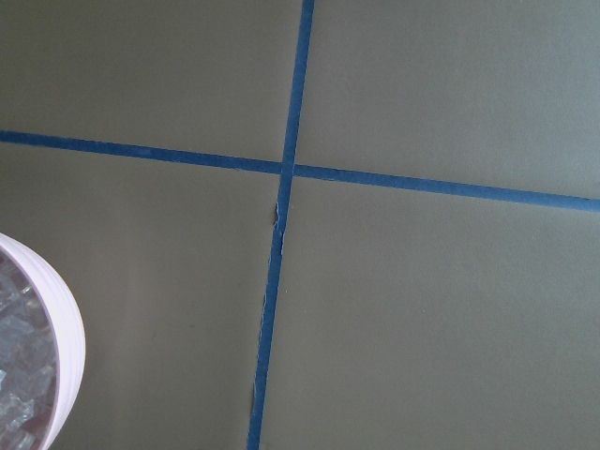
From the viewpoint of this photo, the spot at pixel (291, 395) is 36.0 cm away.
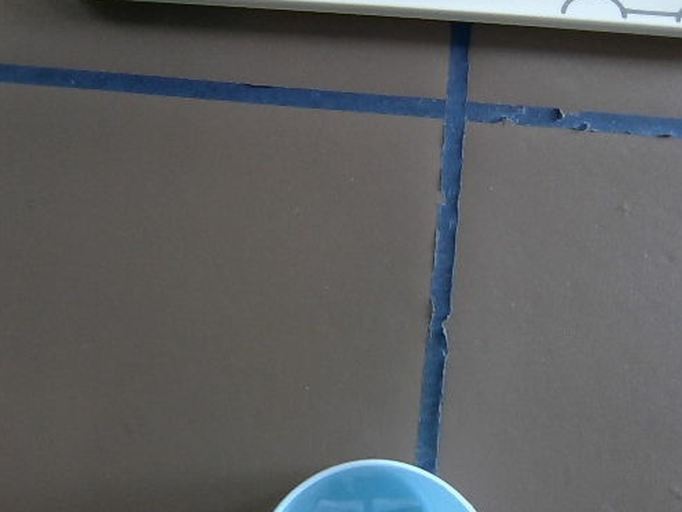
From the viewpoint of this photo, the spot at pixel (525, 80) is 31.0 cm away.
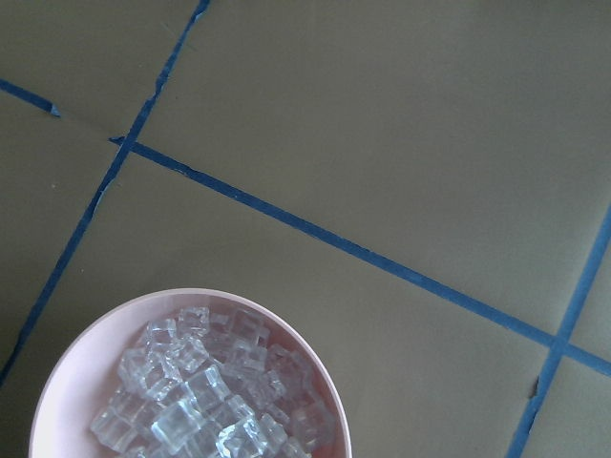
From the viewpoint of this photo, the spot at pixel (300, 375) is 31.4 cm away.
